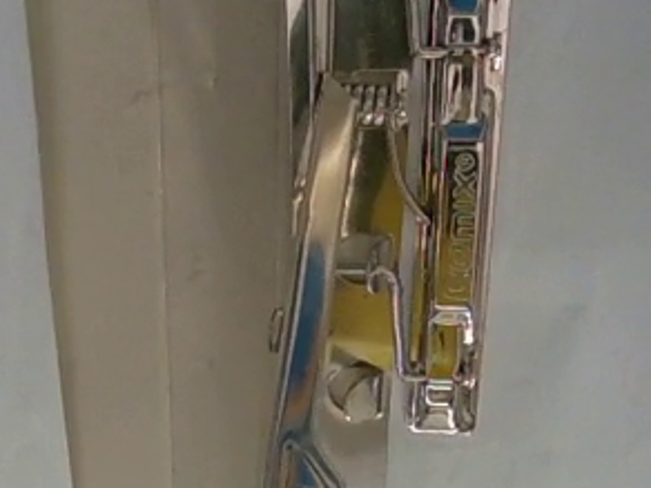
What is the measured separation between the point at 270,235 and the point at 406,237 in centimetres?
2.1

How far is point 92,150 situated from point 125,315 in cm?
2.8

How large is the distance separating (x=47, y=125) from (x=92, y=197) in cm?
1.3

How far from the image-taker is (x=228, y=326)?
143 mm

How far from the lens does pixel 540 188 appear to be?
136mm

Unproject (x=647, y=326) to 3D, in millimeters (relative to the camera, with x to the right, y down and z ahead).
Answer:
(49, 13, 141)

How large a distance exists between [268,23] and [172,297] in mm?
45

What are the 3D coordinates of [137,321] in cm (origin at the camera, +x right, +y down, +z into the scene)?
(-3.1, 1.3, 14.4)

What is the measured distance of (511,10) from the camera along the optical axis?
13.0 centimetres

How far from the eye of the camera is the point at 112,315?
0.14 meters

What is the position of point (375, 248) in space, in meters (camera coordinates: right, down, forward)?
(0.007, 0.001, 0.134)

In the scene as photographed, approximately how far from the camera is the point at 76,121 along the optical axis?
0.445 feet

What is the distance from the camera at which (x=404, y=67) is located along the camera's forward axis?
12.9 centimetres

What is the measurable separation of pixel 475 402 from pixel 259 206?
4.7 centimetres

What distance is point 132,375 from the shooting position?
14.6cm

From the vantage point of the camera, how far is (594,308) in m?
0.14

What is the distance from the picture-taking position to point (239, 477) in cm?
15.0

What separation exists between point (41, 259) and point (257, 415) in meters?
0.04
